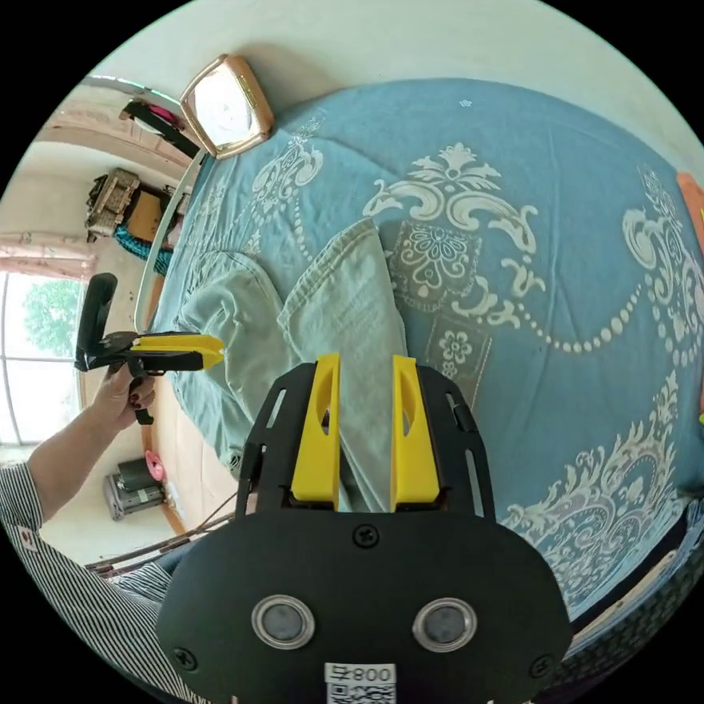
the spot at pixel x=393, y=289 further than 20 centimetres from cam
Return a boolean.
true
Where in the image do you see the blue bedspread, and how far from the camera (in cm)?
x=541, y=237, 18.5 centimetres
